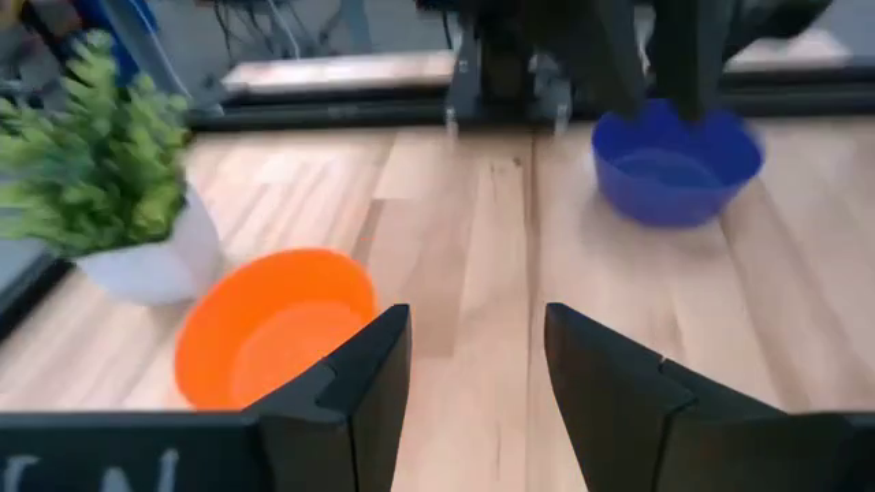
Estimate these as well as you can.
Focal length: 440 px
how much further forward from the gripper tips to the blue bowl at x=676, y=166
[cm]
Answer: 28 cm
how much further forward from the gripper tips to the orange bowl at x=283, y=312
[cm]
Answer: 18 cm
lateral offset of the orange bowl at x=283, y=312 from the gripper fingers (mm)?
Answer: 121 mm left
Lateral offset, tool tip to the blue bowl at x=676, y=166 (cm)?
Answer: 19 cm right
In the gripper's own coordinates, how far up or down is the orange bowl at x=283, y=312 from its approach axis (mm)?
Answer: 91 mm down
